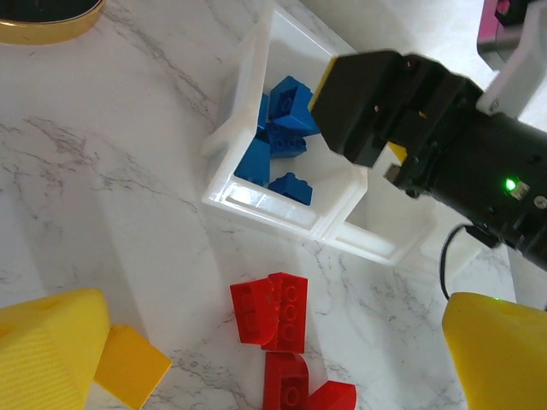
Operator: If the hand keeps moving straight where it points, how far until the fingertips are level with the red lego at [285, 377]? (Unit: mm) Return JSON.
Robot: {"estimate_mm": 92}
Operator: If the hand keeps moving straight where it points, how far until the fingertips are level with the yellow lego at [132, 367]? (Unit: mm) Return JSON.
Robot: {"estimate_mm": 51}
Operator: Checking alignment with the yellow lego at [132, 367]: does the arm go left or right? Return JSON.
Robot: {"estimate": "left"}
